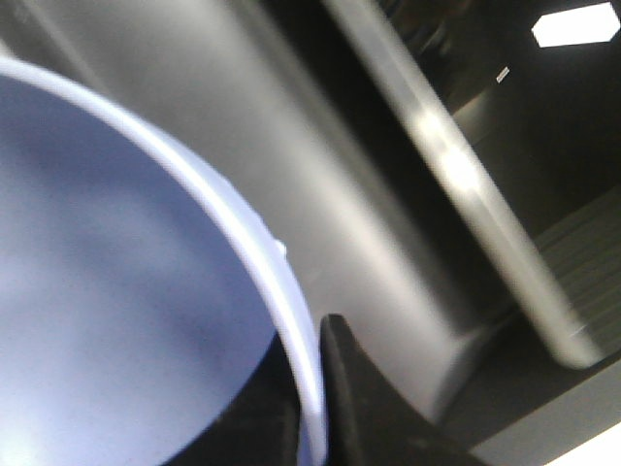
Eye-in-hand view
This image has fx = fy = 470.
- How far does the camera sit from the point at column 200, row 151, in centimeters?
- around 24.5 cm
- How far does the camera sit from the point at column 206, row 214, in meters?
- around 0.135 m
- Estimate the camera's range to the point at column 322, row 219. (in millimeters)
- around 281 mm
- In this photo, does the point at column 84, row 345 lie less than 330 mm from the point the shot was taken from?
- yes
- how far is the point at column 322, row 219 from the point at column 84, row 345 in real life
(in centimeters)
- around 15.4 cm
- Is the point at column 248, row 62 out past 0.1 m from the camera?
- yes
